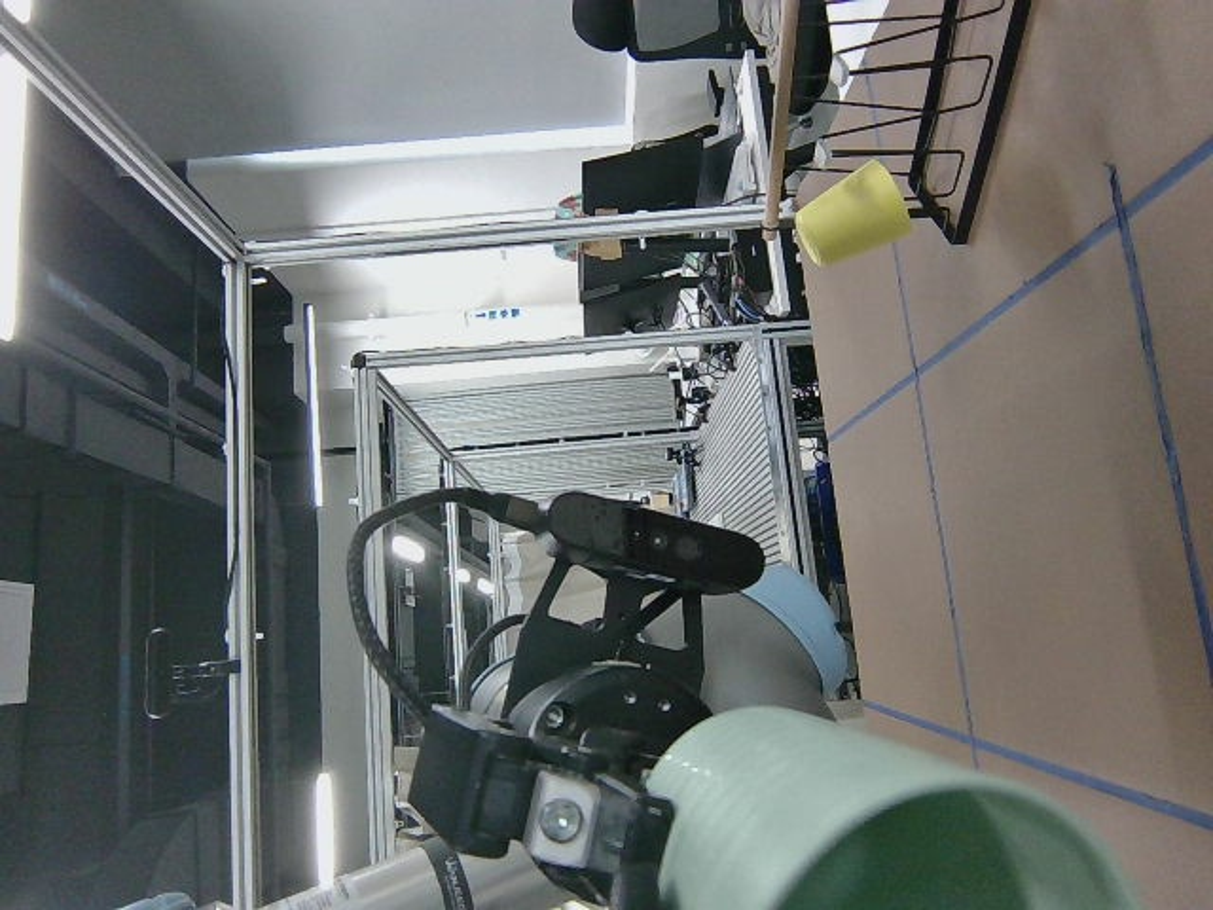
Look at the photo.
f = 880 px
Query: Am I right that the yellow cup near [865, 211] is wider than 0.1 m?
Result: Nope
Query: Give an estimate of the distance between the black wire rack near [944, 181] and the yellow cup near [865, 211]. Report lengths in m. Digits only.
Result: 0.15
